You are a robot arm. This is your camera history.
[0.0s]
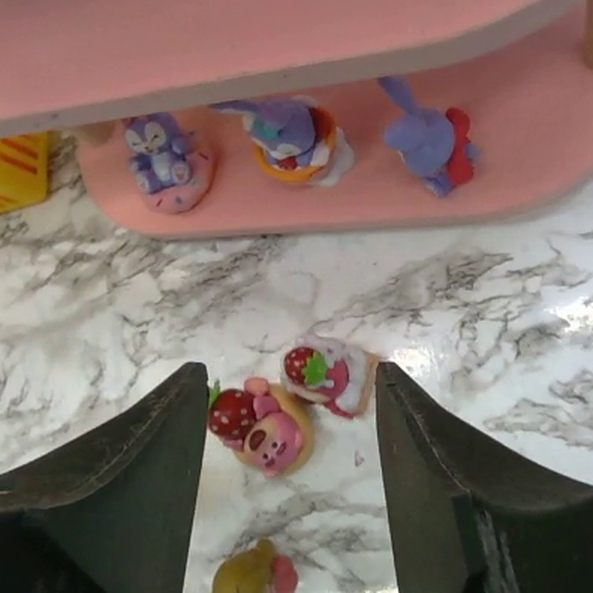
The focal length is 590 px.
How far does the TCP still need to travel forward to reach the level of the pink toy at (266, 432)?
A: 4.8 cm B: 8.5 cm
B
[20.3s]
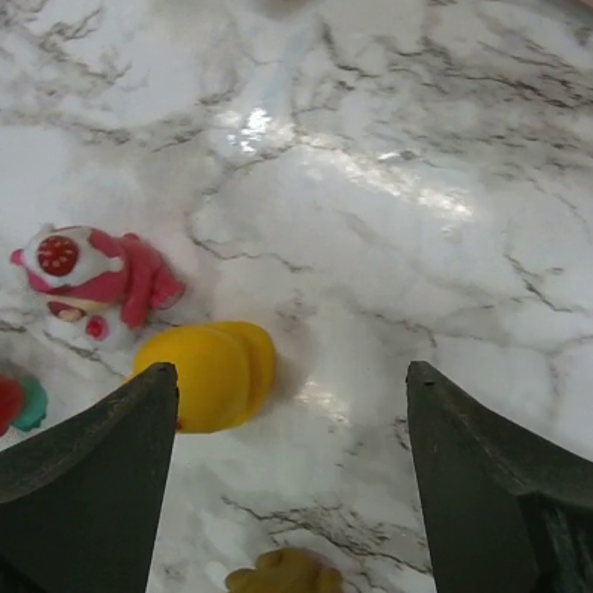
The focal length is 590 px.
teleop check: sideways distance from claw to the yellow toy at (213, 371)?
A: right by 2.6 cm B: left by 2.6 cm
B
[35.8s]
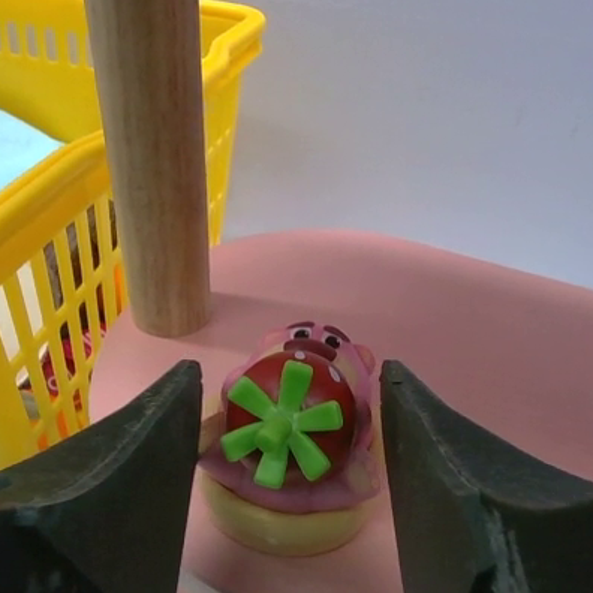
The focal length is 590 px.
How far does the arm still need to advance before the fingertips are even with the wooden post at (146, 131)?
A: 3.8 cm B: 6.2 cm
B
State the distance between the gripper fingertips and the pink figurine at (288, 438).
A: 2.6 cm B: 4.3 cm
A
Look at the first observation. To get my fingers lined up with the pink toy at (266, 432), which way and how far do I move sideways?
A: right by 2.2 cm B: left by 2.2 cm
B
